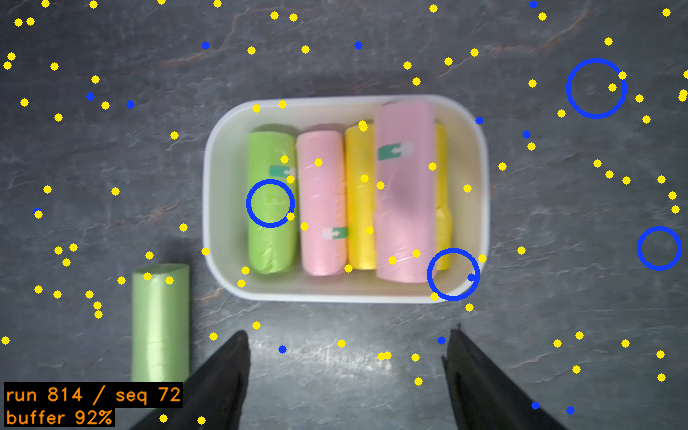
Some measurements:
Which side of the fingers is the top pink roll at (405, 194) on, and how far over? 4.5 centimeters right.
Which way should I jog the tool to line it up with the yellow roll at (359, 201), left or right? From what I can see, right.
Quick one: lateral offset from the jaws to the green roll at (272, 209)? Maybe 7.0 centimeters left.
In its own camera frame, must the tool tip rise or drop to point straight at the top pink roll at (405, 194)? Up, as the camera sees it.
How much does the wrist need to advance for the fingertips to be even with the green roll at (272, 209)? It's 14.3 centimeters.
